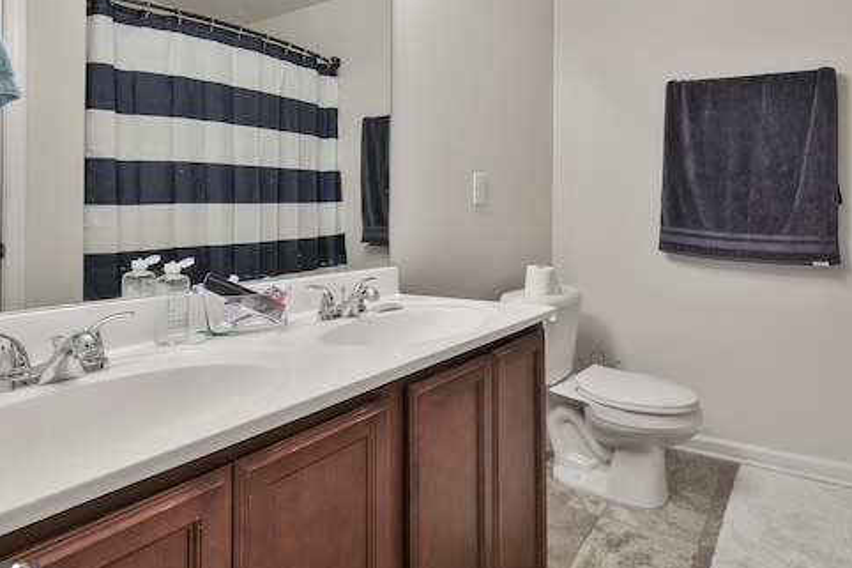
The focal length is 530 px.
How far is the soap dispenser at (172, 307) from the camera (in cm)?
108.3
